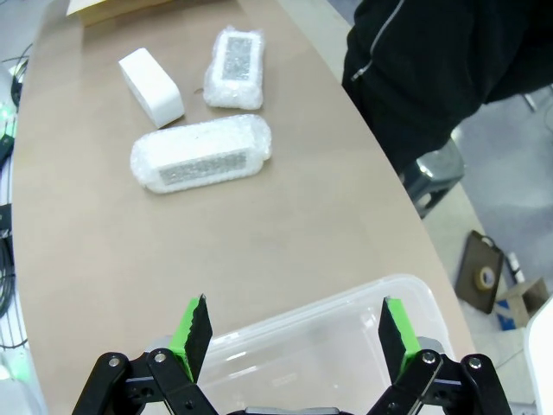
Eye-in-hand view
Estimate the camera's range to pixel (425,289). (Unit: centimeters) ~29.5 cm.
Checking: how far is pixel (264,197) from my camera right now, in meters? ~0.425 m.
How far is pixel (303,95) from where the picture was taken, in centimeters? ~50.2 cm.
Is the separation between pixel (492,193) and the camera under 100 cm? Nope.
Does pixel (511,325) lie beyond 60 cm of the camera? Yep.
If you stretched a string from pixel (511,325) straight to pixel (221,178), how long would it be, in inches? ~64.7 in.
